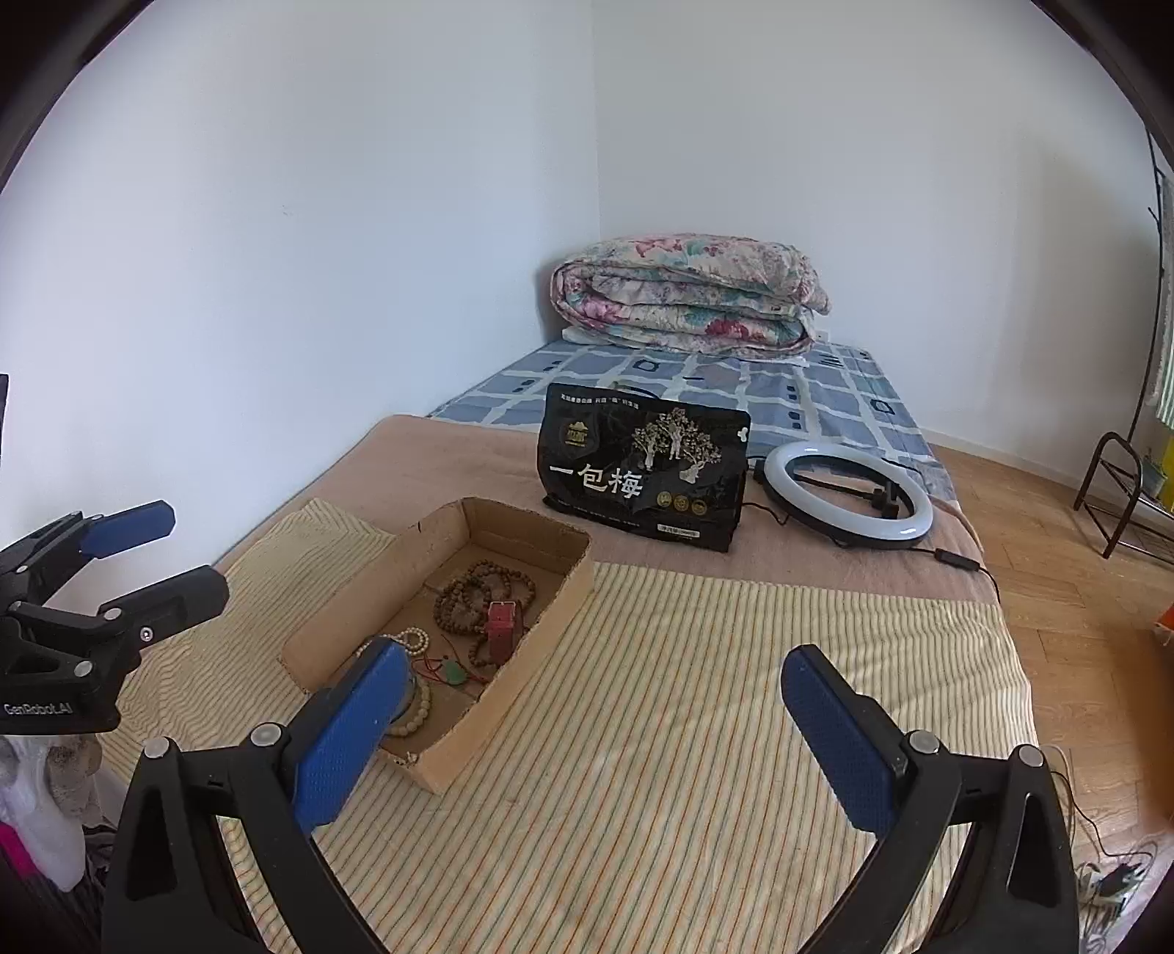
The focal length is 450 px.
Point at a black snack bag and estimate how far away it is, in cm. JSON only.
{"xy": [658, 468], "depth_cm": 48.3}
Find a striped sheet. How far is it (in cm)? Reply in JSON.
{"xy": [646, 800], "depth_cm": 26.6}
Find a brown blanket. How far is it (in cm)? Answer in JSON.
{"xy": [413, 465], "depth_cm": 65.6}
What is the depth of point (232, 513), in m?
0.506
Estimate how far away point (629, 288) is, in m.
1.113
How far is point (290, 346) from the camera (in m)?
0.543
